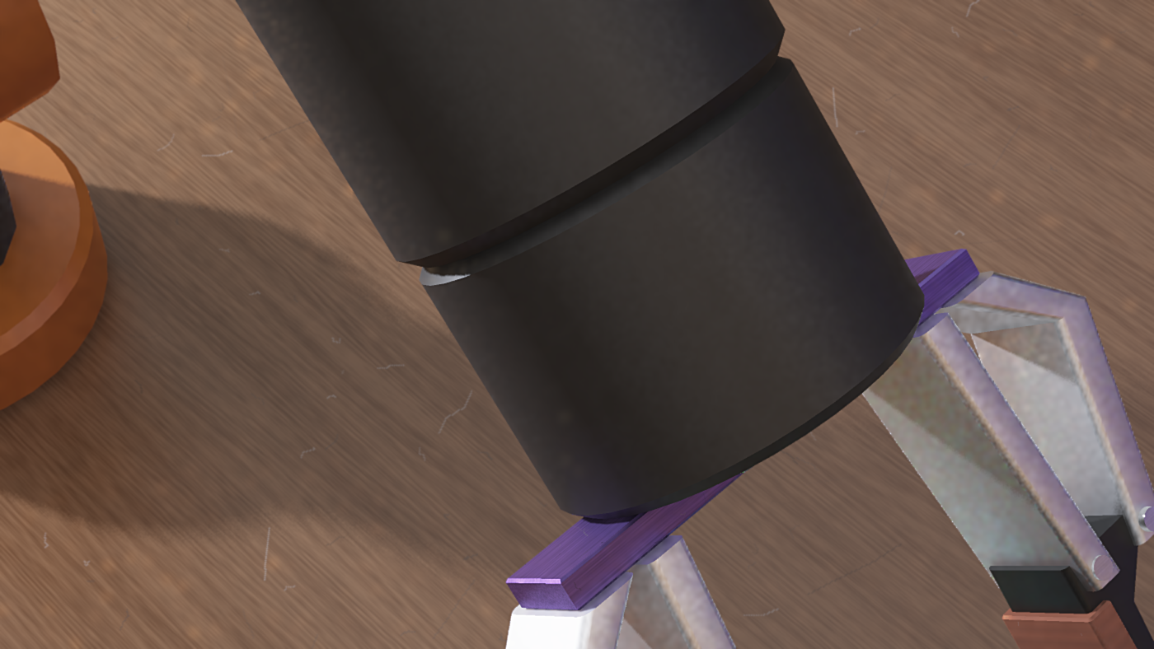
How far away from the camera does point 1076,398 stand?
0.398 metres

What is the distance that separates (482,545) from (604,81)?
43.7 cm

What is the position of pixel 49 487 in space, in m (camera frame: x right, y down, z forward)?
(-0.182, 0.056, 0.766)

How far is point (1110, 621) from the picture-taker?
15.50 inches

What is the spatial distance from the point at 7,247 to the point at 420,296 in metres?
0.148

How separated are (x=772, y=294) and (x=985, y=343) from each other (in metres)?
0.089

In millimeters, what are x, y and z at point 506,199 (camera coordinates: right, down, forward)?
(-11, -19, 331)

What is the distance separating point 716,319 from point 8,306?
1.596ft

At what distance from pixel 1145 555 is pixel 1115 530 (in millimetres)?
356

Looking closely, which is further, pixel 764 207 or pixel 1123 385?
pixel 1123 385

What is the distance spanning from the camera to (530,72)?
0.325 meters

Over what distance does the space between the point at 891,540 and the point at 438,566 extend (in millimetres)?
152

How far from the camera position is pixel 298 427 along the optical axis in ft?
2.555

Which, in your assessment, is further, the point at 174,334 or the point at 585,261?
the point at 174,334

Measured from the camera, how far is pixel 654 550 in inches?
13.85

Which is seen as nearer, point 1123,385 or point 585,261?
point 585,261

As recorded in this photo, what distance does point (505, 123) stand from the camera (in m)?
0.327

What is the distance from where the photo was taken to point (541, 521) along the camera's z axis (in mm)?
753

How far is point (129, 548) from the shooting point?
750 millimetres

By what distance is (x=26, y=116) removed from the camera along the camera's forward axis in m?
0.871

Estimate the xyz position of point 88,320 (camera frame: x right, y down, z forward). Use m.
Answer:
(-0.176, -0.001, 0.798)
